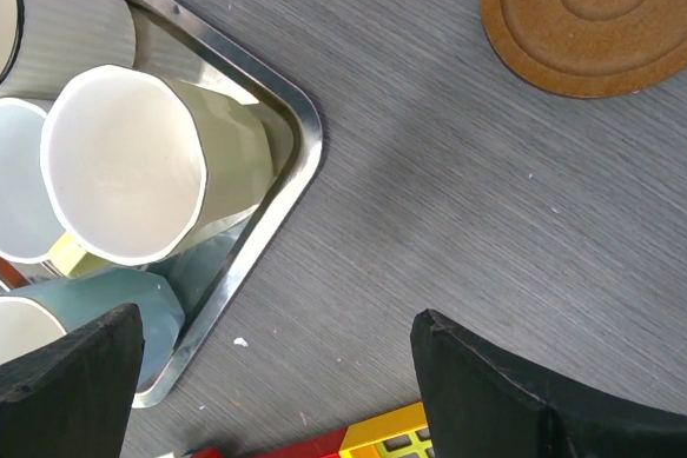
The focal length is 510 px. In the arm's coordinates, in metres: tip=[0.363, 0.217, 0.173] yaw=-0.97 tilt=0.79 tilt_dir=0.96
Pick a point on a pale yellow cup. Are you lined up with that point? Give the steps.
Pale yellow cup: pixel (134, 163)
Spot straight below the gripper: (371, 249)
Gap right in the image: about -0.103 m
Gap up in the image: about 0.048 m
Image right, in the arm's axes = (cos(yaw), sin(yaw)) = (cos(-0.97), sin(-0.97)) = (0.565, -0.825)
Image up, in the arm's axes = (-sin(yaw), cos(yaw)) = (0.825, 0.565)
Move = gap right * image right + gap up * image up = -0.103 * (0.565, -0.825) + 0.048 * (0.825, 0.565) = (-0.019, 0.112) m
New position = tip + move = (0.363, 0.217) + (-0.019, 0.112) = (0.344, 0.329) m
Length of the move = sqrt((-0.019)^2 + 0.112^2) = 0.114 m
Lined up (within 0.02 m)? 0.114 >= 0.02, so no
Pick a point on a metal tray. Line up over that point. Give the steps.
Metal tray: pixel (294, 163)
Spot straight below the gripper: (371, 249)
Gap right in the image: about -0.046 m
Gap up in the image: about 0.050 m
Image right, in the arm's axes = (cos(yaw), sin(yaw)) = (cos(-0.97), sin(-0.97)) = (0.565, -0.825)
Image up, in the arm's axes = (-sin(yaw), cos(yaw)) = (0.825, 0.565)
Move = gap right * image right + gap up * image up = -0.046 * (0.565, -0.825) + 0.050 * (0.825, 0.565) = (0.015, 0.066) m
New position = tip + move = (0.363, 0.217) + (0.015, 0.066) = (0.378, 0.283) m
Length of the move = sqrt(0.015^2 + 0.066^2) = 0.068 m
Lined up to begin with (within 0.02 m)? 0.068 >= 0.02, so no
